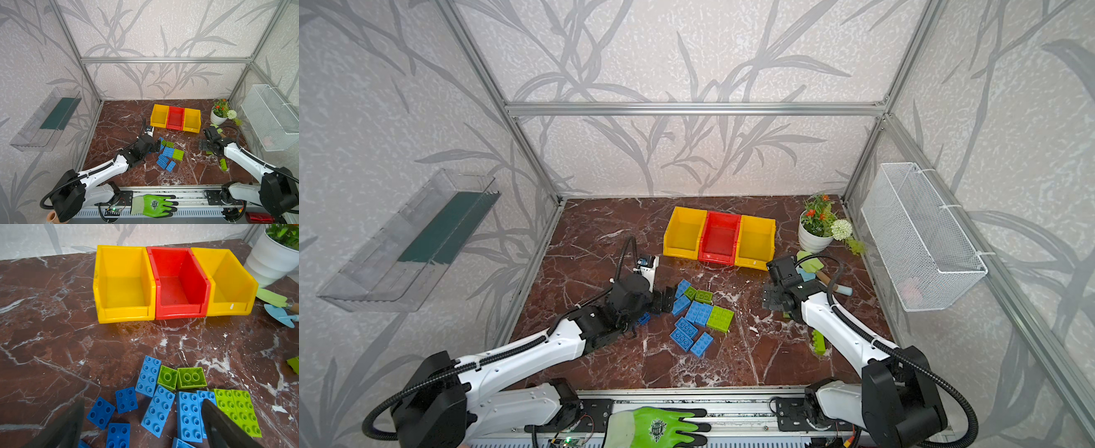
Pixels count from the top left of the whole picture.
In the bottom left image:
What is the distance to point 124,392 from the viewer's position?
209mm

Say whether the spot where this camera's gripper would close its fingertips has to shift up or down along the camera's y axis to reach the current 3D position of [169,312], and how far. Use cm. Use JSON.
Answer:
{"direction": "up", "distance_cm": 9.9}

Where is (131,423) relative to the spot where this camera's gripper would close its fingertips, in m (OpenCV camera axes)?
(-0.024, 0.083, 0.112)

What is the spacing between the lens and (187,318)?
1.074ft

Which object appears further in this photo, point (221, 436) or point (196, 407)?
point (196, 407)

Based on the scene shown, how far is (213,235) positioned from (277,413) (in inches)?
25.07

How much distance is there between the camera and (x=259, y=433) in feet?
0.686

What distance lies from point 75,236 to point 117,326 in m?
0.341

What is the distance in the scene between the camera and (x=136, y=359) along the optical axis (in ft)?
0.849

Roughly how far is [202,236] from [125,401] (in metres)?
0.668

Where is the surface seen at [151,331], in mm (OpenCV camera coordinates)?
(4, -11, 296)

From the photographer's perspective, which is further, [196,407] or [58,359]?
[58,359]

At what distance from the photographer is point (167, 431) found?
0.209 m

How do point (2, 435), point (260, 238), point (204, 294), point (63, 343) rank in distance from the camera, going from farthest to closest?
1. point (260, 238)
2. point (204, 294)
3. point (63, 343)
4. point (2, 435)

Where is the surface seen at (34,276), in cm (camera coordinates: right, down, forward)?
(-31.6, -15.3, 32.8)

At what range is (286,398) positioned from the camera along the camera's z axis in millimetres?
264

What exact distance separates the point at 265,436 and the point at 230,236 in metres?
0.722

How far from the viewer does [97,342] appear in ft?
0.862

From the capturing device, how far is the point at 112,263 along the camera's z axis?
0.326 metres

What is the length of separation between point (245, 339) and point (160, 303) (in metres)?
0.232

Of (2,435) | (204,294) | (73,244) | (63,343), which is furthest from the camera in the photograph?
(73,244)

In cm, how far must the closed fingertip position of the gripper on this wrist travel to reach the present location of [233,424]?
5.7

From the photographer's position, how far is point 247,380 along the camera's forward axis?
27.2 centimetres

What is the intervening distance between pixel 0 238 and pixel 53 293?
237mm

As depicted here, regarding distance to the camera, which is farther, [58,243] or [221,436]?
[58,243]

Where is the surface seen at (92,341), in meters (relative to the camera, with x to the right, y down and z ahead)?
(-0.122, 0.011, 0.262)

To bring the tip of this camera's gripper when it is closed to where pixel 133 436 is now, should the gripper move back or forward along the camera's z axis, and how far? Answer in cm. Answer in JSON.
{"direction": "forward", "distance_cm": 10.4}
